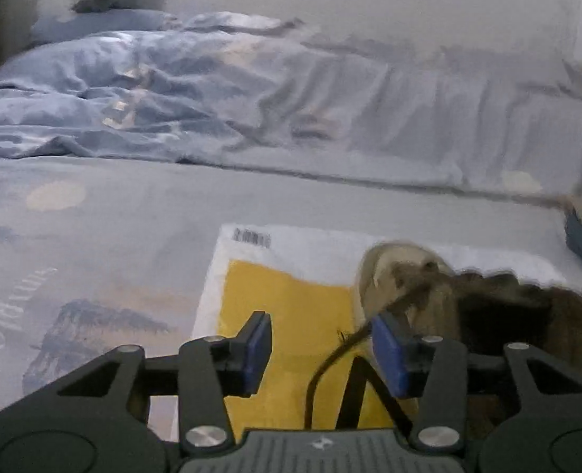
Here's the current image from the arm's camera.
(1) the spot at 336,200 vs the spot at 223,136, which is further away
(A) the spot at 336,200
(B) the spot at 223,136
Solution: (B)
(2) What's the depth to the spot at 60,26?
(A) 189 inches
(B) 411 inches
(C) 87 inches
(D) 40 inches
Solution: (D)
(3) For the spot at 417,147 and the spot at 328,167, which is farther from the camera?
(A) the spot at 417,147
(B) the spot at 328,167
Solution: (A)
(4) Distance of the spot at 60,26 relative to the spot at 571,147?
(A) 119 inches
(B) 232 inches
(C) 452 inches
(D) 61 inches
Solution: (D)
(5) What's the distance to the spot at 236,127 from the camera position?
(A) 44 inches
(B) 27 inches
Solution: (B)
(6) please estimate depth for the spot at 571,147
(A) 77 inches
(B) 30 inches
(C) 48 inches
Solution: (B)
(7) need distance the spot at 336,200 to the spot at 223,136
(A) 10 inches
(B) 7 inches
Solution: (A)
